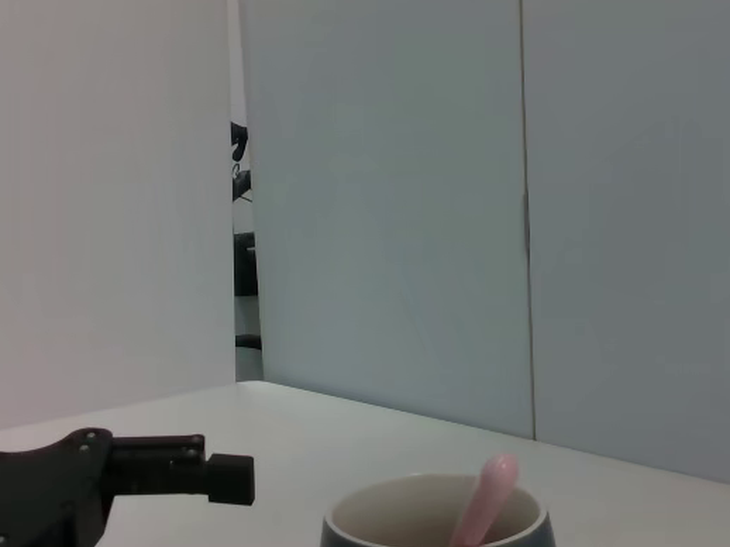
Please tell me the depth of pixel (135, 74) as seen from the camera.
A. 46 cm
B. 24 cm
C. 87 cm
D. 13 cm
C
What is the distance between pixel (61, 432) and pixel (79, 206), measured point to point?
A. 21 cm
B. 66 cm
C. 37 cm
A
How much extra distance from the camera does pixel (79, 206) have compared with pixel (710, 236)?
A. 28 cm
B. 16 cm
A
